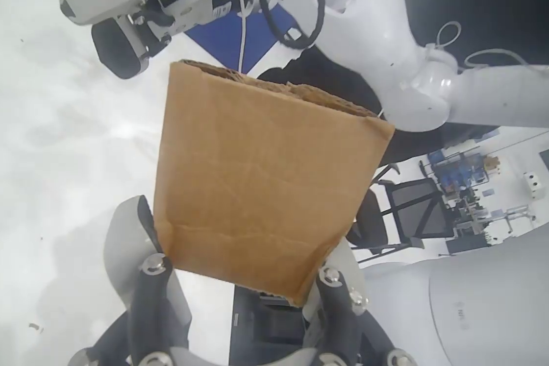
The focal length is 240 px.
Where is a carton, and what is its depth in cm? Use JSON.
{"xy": [263, 180], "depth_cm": 8.6}
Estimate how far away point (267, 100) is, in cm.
7.6
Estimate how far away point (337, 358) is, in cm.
6.0
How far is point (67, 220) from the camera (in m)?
0.23
